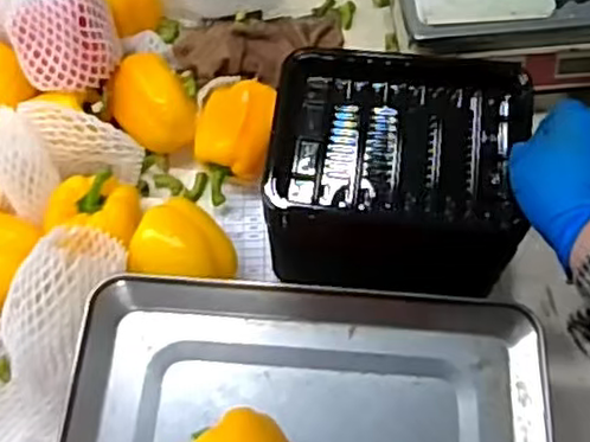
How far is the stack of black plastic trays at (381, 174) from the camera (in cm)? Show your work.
Edges: (270, 134), (531, 134)
True span ≈ 21.8 cm
Span in pixels = 531 - 270 = 261 px
Focal length ≈ 780 px
Depth = focal length * true span / span in pixels = 780 * 21.8 / 261 = 65.1 cm
